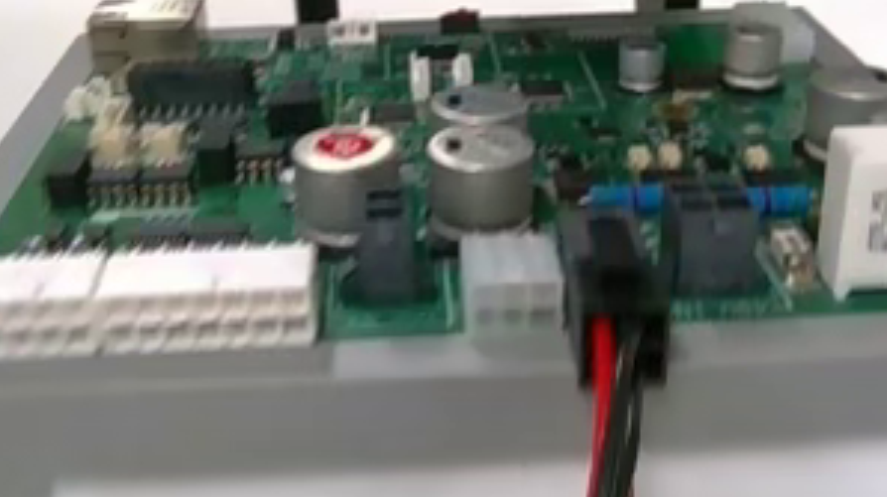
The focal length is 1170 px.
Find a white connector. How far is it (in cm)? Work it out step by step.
Location: (501, 284)
Endpoints: (462, 285), (564, 285)
Size in the image = 564 - 462 = 102 px
Physical size ≈ 1.5 cm
Distance from the camera = focal length * physical size / size in the image = 1170 * 1.5 / 102 = 17.2 cm
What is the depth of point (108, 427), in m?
0.17
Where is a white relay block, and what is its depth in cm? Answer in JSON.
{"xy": [876, 209], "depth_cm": 17.7}
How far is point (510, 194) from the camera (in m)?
0.19
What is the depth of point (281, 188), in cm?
22.0
